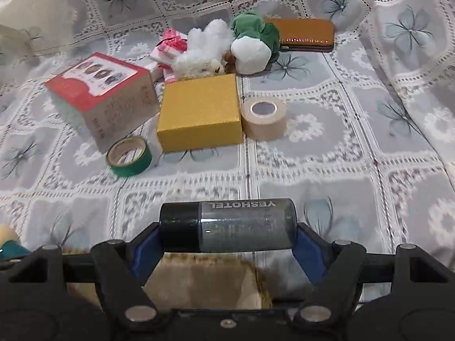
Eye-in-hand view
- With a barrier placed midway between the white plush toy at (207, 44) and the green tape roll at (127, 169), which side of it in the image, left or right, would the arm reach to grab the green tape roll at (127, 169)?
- Left.
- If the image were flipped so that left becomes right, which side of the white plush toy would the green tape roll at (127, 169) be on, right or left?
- Right.
